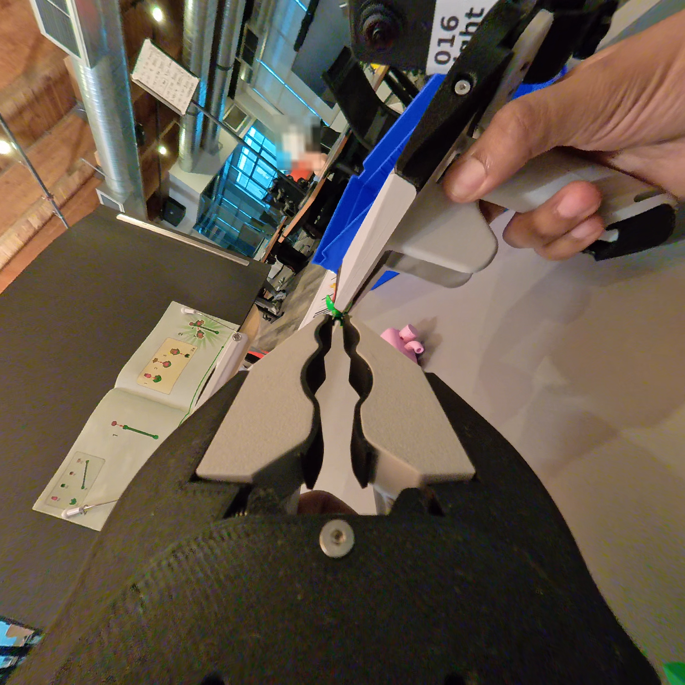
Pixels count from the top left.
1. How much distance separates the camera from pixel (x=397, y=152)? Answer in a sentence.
Pixel (x=397, y=152) has a depth from the camera of 44.5 centimeters.
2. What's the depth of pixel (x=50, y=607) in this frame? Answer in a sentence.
The photo places pixel (x=50, y=607) at a depth of 27.2 centimeters.
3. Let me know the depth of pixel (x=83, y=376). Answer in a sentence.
From the viewpoint of this photo, pixel (x=83, y=376) is 35.0 centimeters away.
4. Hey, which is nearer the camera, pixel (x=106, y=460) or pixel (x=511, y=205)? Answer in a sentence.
For pixel (x=106, y=460) versus pixel (x=511, y=205), closer to the camera is pixel (x=511, y=205).
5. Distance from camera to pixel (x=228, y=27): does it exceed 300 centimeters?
yes
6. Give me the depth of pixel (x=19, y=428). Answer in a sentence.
The distance between the camera and pixel (x=19, y=428) comes out to 31.9 centimeters.
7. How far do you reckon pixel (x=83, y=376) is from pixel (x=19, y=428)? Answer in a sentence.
The vector from pixel (x=83, y=376) to pixel (x=19, y=428) has a length of 7.6 centimeters.
